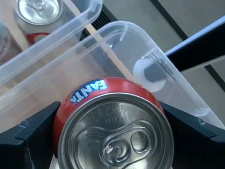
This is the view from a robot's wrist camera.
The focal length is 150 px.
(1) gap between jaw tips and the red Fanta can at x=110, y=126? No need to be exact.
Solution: About 3 centimeters straight-line.
